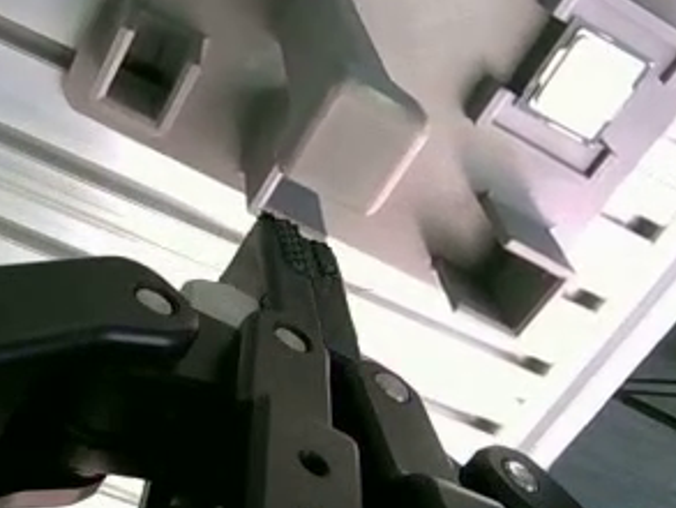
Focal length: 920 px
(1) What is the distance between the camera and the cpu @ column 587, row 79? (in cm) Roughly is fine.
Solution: about 36 centimetres
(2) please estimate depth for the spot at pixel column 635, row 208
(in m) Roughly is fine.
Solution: about 0.41 metres
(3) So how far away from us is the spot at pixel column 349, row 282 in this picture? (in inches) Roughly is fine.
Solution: about 16 inches
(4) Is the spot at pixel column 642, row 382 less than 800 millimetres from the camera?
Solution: no
